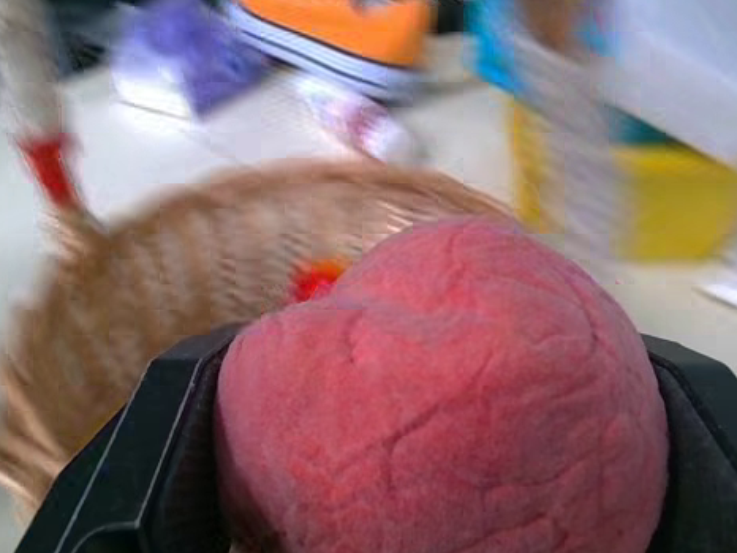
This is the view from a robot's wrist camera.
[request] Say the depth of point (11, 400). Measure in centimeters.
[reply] around 20.1 cm
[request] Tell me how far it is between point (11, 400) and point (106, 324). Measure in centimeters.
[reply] around 6.3 cm
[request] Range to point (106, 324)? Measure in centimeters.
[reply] around 26.0 cm
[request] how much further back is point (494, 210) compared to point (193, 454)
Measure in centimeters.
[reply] around 22.1 cm
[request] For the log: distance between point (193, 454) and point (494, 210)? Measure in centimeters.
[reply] around 23.9 cm
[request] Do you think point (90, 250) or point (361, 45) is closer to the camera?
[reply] point (90, 250)
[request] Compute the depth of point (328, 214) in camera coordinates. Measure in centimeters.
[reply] around 30.9 cm
